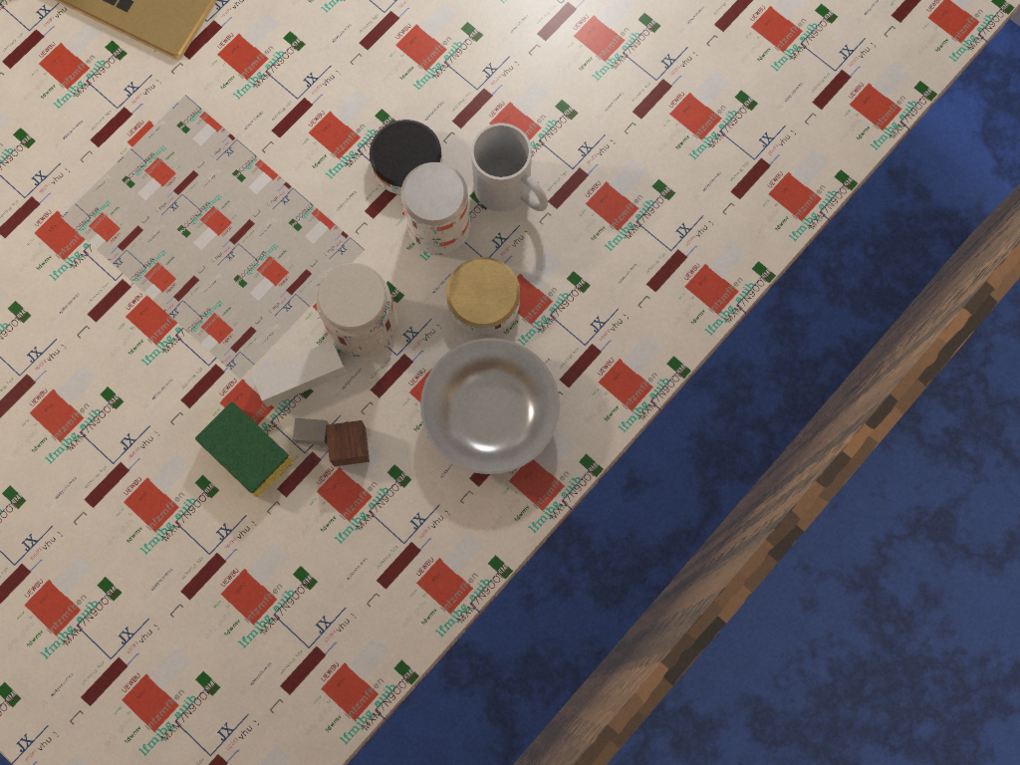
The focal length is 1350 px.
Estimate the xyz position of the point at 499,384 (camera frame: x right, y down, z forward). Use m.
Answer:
(-0.012, 0.003, 1.554)

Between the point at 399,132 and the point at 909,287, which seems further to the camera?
the point at 909,287

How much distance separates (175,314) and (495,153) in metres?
0.419

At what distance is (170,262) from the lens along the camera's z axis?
1592 mm

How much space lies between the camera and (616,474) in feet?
7.685

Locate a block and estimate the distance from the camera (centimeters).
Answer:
(347, 443), 150.1 centimeters

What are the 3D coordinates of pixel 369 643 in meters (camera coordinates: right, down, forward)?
(-0.155, 0.288, 1.492)

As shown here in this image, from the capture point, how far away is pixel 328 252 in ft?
5.231

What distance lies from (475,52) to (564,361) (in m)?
0.402

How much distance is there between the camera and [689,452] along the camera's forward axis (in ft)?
7.713

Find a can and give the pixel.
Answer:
[401, 151]

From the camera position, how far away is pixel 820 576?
230.2 cm

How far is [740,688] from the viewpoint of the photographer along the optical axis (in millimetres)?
2260

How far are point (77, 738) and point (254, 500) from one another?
1.041 feet

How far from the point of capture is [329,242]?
5.240ft

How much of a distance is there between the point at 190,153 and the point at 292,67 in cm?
16.3

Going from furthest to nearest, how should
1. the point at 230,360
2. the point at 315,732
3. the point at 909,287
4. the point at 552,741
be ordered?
the point at 909,287 > the point at 552,741 > the point at 230,360 > the point at 315,732

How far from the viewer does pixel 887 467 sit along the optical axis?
234.4cm

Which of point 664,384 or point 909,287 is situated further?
point 909,287
